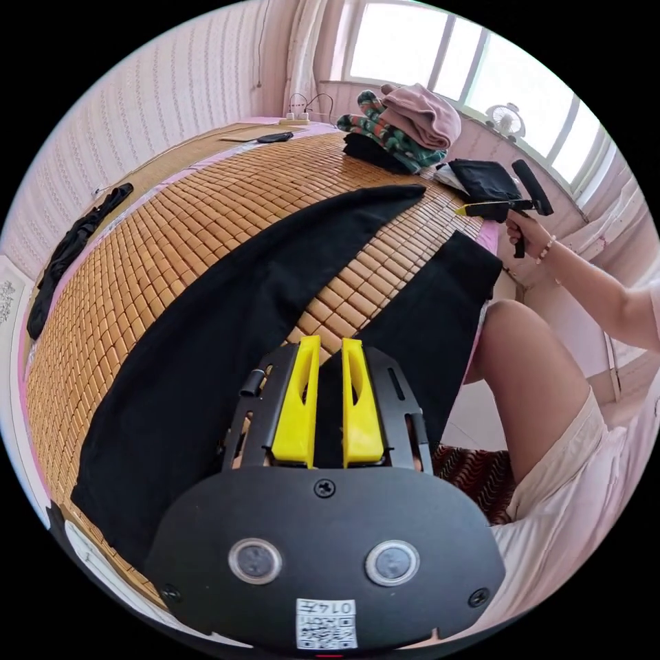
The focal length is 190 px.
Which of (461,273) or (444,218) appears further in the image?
(444,218)

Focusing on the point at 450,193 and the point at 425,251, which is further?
the point at 450,193

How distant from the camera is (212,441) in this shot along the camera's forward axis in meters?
0.167

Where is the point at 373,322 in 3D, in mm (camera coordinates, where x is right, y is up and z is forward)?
(56, 19, 254)

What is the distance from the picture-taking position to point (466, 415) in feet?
2.607

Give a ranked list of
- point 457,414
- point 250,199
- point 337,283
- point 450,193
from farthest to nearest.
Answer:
1. point 457,414
2. point 450,193
3. point 250,199
4. point 337,283

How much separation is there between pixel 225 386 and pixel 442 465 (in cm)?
59.6

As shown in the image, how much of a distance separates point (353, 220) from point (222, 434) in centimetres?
39.6

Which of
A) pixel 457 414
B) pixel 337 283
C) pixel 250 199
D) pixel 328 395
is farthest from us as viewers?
pixel 457 414

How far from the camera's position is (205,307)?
0.221 m

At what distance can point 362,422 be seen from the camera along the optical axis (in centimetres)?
7.1

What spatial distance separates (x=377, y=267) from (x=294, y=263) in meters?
0.132

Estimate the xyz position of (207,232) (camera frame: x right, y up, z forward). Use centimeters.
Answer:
(-24.5, 20.6, 30.3)

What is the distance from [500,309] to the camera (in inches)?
12.12

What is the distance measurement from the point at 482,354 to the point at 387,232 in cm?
30.6

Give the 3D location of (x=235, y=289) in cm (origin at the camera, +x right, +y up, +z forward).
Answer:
(-13.3, 6.5, 24.3)

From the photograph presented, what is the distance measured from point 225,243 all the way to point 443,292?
0.387m

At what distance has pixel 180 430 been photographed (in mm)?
166

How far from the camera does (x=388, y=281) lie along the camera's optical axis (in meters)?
0.290

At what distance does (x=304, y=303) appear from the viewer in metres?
0.252

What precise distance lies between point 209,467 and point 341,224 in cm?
41.2

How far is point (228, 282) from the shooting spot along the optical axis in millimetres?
237

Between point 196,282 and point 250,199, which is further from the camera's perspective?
point 250,199
